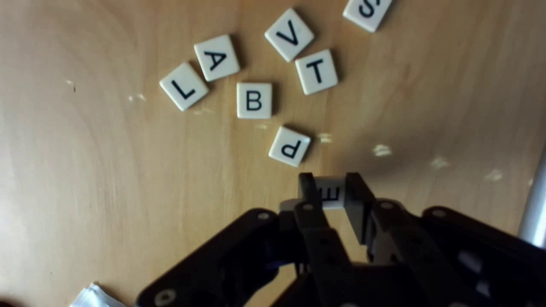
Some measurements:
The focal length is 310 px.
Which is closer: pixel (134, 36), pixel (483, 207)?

Pixel (134, 36).

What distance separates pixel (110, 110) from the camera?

Around 6.7 inches.

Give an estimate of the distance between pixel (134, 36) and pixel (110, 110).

Around 1.6 inches.

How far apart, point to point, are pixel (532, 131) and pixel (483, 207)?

Around 2.1 inches.

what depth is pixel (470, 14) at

Around 6.3 inches.

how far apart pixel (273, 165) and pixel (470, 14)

Around 5.1 inches.

